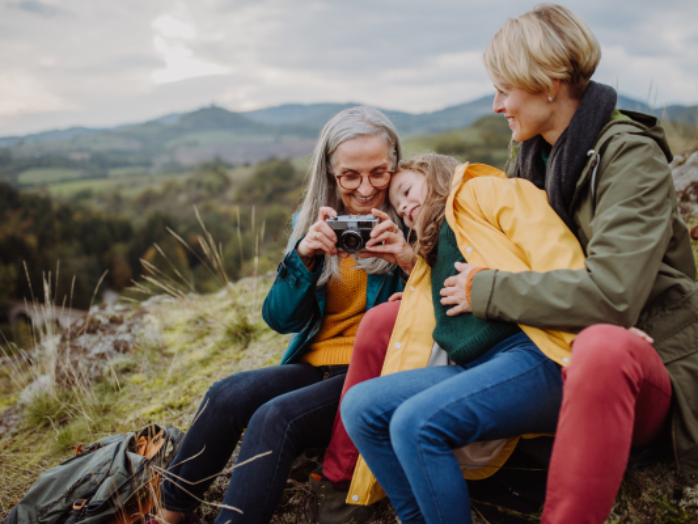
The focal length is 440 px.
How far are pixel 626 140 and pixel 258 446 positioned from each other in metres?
1.88

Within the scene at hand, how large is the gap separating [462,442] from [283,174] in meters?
61.6

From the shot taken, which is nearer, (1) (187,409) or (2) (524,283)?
(2) (524,283)

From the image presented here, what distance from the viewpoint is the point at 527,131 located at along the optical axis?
1.84m

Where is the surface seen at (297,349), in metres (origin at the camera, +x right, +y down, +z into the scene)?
(-0.28, 0.48, 2.47)

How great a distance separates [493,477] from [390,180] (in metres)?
1.53

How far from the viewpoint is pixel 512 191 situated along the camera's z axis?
1.78m

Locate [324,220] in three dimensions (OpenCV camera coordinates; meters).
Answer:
(-0.12, -0.21, 2.23)

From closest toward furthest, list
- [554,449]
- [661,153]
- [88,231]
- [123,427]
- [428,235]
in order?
[554,449]
[661,153]
[428,235]
[123,427]
[88,231]

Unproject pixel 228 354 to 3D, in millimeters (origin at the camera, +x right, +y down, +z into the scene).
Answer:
(-1126, 866, 4194)

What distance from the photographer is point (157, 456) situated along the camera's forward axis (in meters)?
2.37

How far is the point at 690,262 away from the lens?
63.1 inches

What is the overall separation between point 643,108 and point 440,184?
288 centimetres

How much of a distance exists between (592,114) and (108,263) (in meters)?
49.1

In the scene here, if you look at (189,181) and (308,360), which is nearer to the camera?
(308,360)

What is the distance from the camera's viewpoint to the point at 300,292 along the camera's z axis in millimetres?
2354

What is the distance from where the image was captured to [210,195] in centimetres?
7149

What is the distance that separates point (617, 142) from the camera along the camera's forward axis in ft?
5.10

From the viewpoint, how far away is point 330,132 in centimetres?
243

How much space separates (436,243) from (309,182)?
0.98 m

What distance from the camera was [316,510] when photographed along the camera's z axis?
2051mm

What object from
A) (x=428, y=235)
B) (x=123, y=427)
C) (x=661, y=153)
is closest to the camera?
(x=661, y=153)

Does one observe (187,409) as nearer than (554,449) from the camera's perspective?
No
